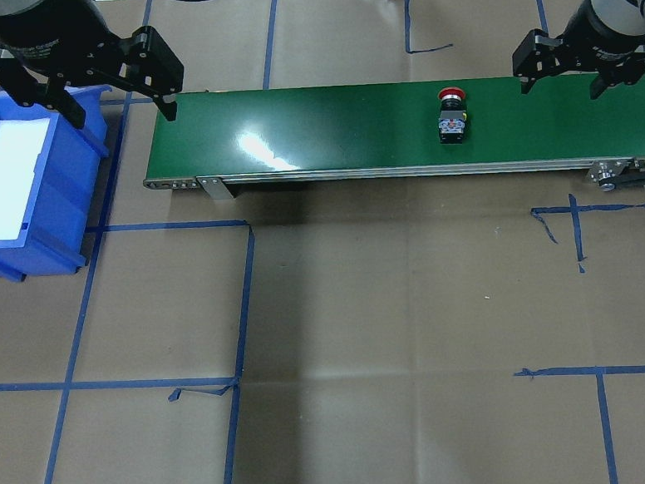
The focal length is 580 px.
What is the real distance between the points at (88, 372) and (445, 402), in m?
0.499
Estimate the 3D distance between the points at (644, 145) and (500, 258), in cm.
26.1
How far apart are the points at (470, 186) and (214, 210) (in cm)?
40.2
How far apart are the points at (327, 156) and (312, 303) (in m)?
0.215
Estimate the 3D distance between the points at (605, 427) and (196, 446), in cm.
53.4
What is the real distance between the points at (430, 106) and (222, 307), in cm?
42.8
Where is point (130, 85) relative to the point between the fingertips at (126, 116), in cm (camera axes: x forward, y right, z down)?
-6.8, 3.5, -1.4
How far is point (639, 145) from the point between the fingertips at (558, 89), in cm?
18.4
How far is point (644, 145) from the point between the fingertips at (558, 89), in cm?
18.9
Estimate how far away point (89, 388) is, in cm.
80.1
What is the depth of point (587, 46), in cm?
59.1
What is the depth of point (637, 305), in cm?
80.8
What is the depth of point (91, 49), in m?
0.459
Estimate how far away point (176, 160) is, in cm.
86.7
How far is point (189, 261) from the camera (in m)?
0.873
